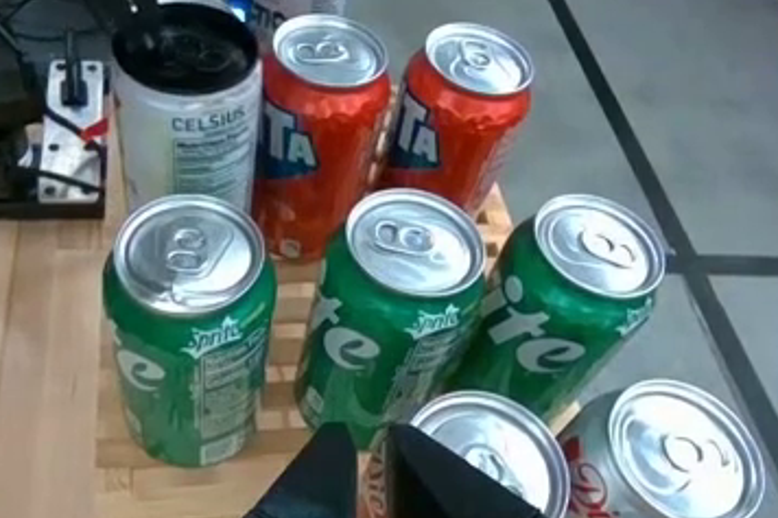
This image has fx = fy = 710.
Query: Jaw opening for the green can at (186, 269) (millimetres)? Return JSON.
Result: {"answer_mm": 55}
